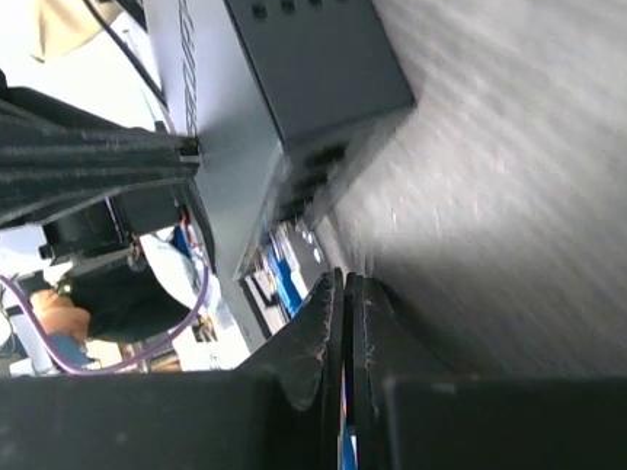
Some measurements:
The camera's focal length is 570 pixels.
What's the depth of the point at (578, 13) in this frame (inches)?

2.3 inches.

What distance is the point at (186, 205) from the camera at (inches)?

23.5 inches.

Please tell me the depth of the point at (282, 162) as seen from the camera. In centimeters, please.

10.1 centimeters.

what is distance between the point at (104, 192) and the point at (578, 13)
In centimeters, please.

16.7 centimeters.

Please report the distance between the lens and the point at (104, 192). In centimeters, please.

19.3 centimeters.

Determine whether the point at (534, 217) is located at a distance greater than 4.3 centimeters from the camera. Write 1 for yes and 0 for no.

1

